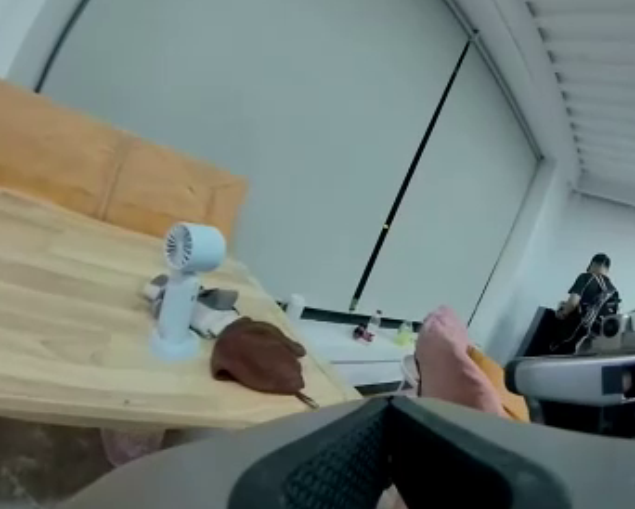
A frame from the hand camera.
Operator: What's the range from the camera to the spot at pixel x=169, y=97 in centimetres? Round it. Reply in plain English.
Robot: The estimated depth of the spot at pixel x=169, y=97 from the camera is 97 cm.
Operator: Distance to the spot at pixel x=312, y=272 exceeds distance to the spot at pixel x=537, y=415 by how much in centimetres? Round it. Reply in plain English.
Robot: The depth of the spot at pixel x=312, y=272 exceeds that of the spot at pixel x=537, y=415 by 133 cm.
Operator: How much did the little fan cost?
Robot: I can't tell its price from the photo.
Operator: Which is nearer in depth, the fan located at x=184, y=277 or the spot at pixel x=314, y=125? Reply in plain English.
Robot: Comparing how far the fan located at x=184, y=277 and the spot at pixel x=314, y=125 are from the camera, the nearer is the fan located at x=184, y=277.
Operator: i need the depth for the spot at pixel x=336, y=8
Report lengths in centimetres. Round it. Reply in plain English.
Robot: The spot at pixel x=336, y=8 has a depth from the camera of 109 cm.
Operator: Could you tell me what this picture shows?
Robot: A tilted view from a gripper shows a wooden table with a small fan and a brown item on it, large pale blinds behind, and a person in dark clothes in the background at the right.
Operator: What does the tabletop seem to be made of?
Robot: Light-colored wood
